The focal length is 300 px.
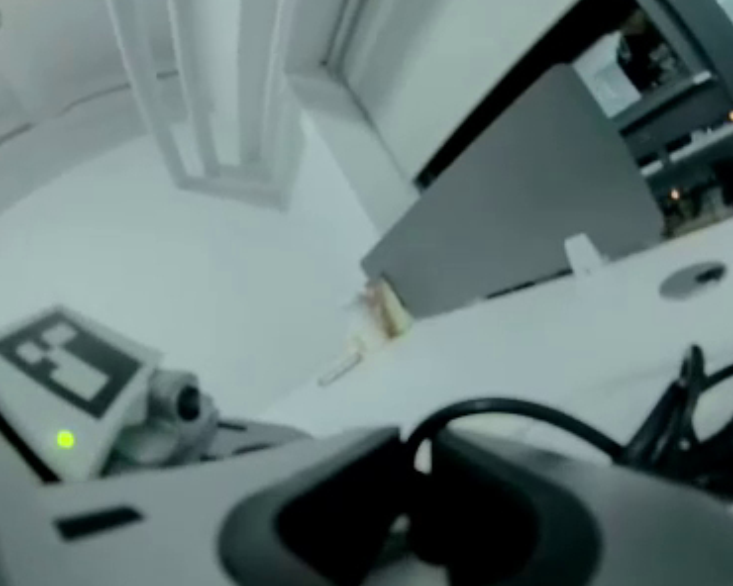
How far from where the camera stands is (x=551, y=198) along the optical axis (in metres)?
0.34

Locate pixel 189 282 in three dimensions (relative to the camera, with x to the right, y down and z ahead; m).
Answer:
(-0.952, -0.053, 1.518)

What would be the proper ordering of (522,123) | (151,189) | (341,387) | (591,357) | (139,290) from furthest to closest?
1. (151,189)
2. (139,290)
3. (341,387)
4. (522,123)
5. (591,357)

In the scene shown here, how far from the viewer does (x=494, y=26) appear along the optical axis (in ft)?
1.62

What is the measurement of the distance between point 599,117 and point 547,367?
0.921ft

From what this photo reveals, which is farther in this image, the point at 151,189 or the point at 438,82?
the point at 151,189

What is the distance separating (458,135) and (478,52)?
0.896 feet

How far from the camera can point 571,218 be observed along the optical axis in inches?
13.09

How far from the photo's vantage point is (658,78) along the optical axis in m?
0.34

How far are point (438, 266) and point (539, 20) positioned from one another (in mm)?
579

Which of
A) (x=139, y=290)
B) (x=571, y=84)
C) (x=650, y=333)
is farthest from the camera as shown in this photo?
(x=139, y=290)

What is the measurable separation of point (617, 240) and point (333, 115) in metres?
1.04

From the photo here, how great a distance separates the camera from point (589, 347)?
0.694 ft

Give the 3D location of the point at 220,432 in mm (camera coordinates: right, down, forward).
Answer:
(-83, 77, 154)

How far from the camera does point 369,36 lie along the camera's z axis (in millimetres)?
815

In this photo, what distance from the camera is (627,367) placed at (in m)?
0.16

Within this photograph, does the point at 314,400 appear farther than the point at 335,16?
No

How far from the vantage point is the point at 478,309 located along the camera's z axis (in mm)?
565

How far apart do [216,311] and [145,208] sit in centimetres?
75.6

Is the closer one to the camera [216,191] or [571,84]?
[571,84]

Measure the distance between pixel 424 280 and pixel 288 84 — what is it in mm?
925

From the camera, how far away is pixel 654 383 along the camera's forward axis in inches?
5.07

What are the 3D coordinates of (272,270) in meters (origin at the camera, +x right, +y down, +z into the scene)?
(-0.529, -0.126, 1.661)
